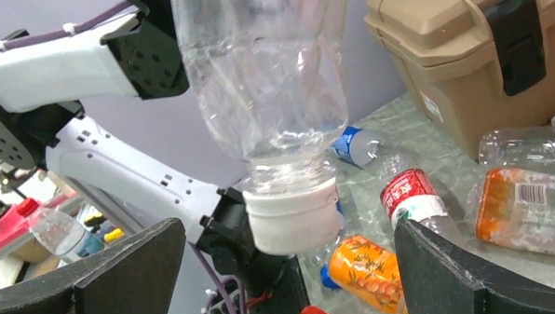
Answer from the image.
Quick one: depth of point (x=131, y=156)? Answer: ~48.8 centimeters
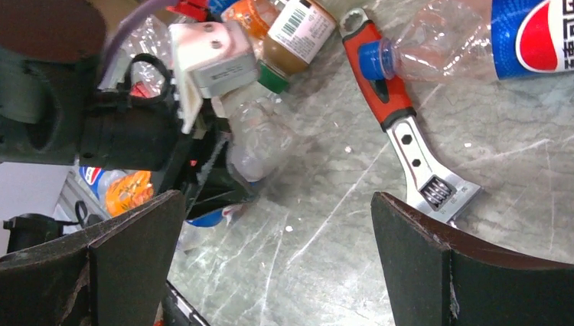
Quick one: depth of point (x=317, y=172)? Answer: ~31.7 centimeters
